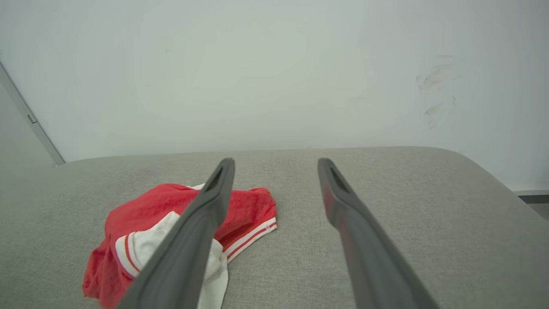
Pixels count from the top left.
Query: So how far away from us is the surface at (234,17) in this picture? No need to be exact.
Result: Somewhere near 537 millimeters.
Query: Length of the straight line joining the surface at (82,178) and the surface at (436,295)? No need to be exact.
Result: Straight line: 689 millimeters.
Query: Of the two, the surface at (264,296) and the surface at (82,178), which one is farther back?
Result: The surface at (82,178), by depth.
Query: Depth to the surface at (436,295), please. No need to be exact.
Result: The depth is 202 millimeters.
Query: How far off is the surface at (455,110) from whoever took this picture? No need to be exact.
Result: Maybe 581 millimeters.
Query: Which is closer to the camera if you compare the surface at (496,38) and the surface at (365,216)?
Result: Should be the surface at (365,216).
Query: How much is the distance from the surface at (496,38) to the surface at (234,17)? No need to be exact.
Result: My estimate is 664 millimeters.
Query: Measure how far the surface at (365,216) and the surface at (264,296) are from each other. No need to be exact.
Result: roughly 201 millimeters
